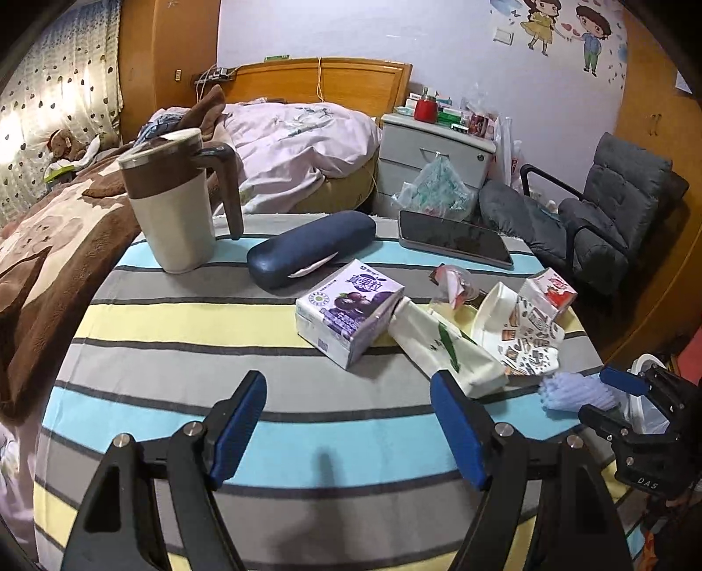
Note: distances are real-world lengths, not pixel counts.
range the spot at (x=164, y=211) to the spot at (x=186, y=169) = 0.041 m
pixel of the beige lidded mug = (x=176, y=202)
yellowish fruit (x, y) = no yellowish fruit in view
